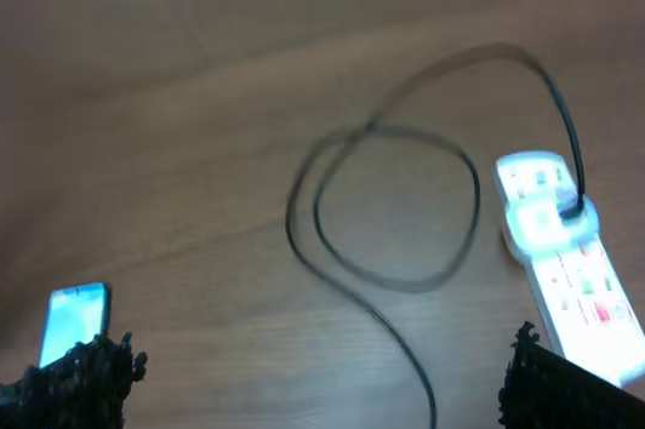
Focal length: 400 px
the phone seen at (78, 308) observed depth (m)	0.44
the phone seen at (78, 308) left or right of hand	left
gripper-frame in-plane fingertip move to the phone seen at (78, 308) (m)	0.28 left, 0.21 down
